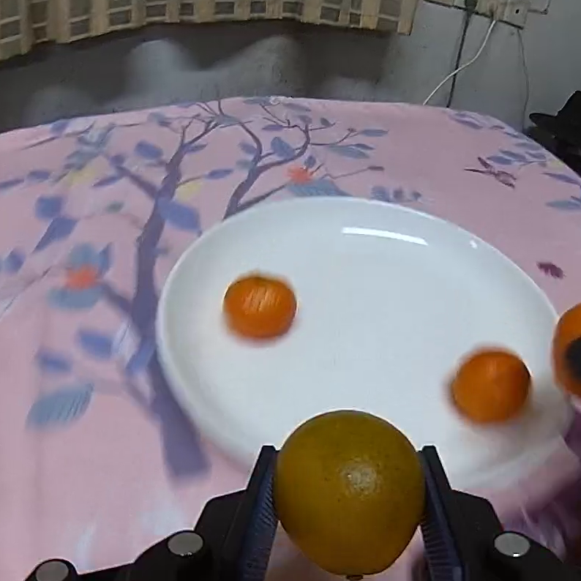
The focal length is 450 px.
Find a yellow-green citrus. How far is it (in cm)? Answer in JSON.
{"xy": [348, 492], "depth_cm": 10.2}
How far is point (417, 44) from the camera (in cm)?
93.2
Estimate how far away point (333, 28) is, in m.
0.841
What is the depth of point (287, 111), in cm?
51.4
